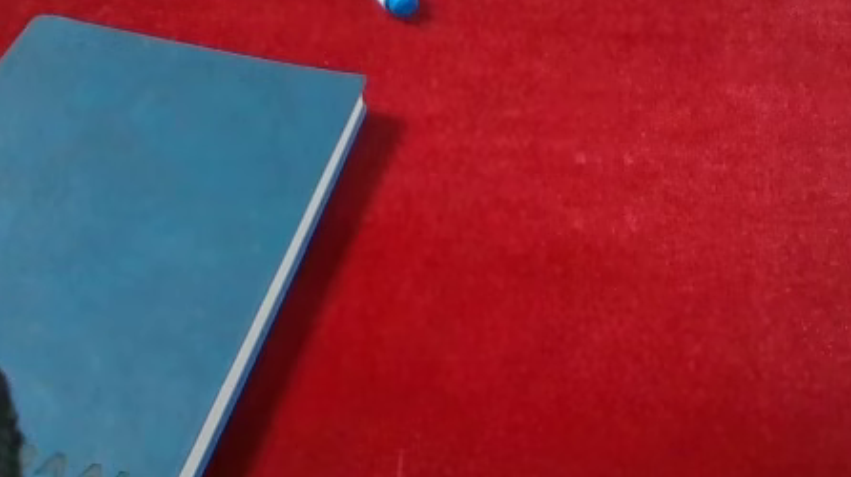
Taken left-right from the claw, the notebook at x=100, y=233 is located 0.118 meters to the left.
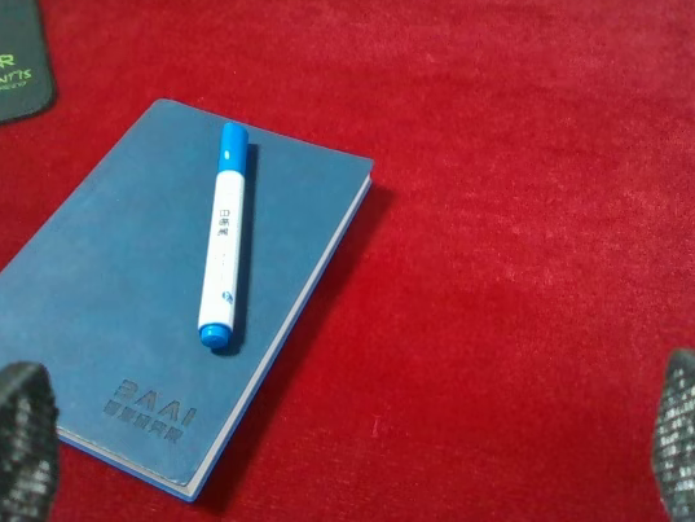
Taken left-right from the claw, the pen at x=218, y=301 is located 0.057 meters to the left.
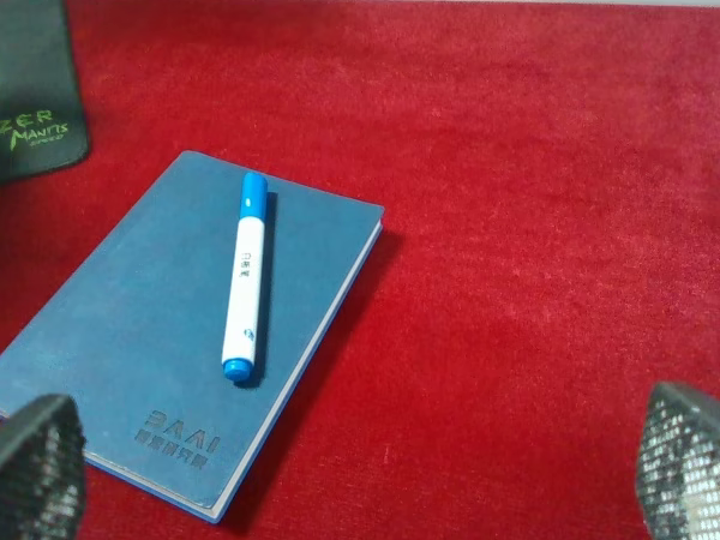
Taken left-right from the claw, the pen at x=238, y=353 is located 0.053 meters to the left.
